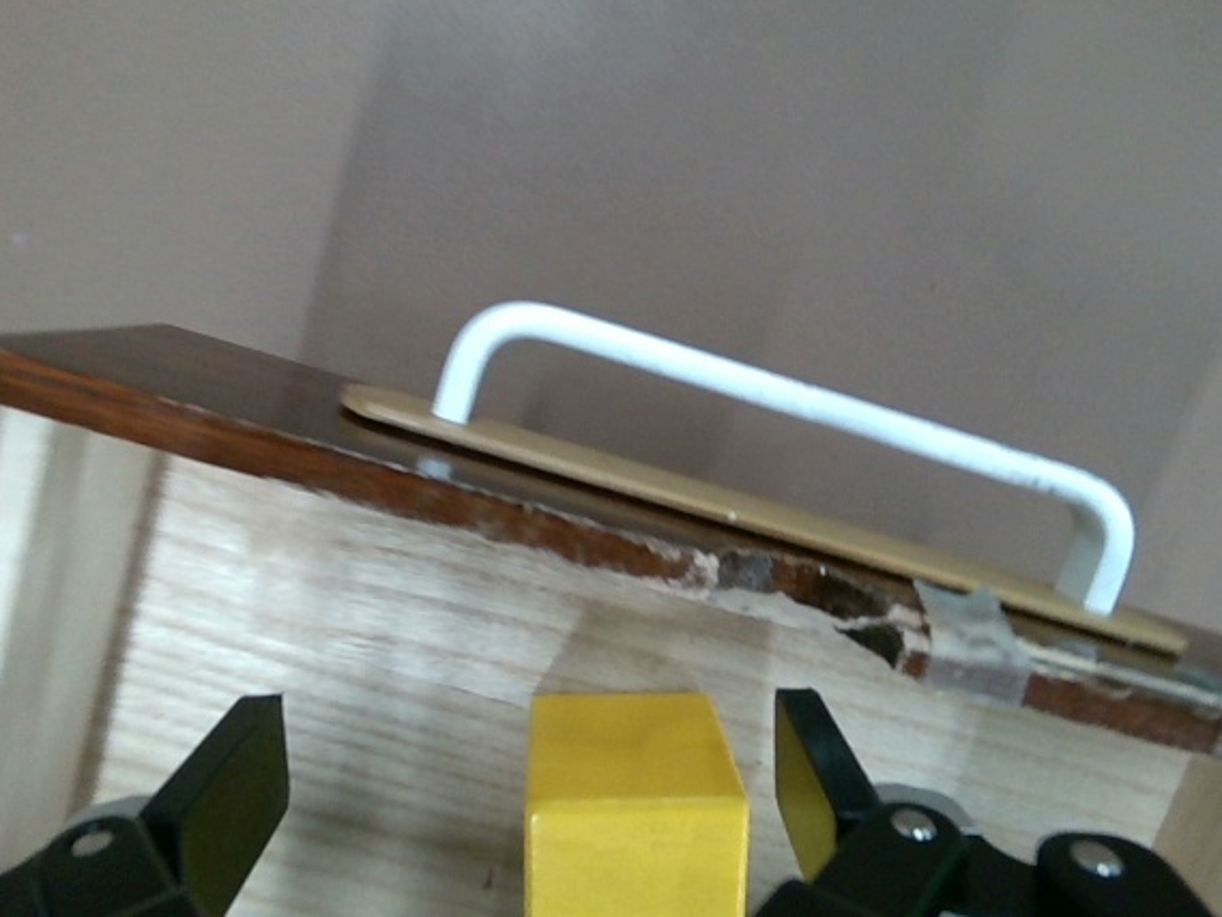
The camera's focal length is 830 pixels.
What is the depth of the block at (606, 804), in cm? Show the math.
Physical size ≈ 4.9 cm
Opposite edges: (527, 804), (748, 804)
Size in the image = 748 − 527 = 221 px
Distance from the camera = focal length × physical size / size in the image = 830 × 4.9 / 221 = 18.4 cm
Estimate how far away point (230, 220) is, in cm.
31.6
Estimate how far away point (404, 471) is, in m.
0.149
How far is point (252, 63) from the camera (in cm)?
30.5
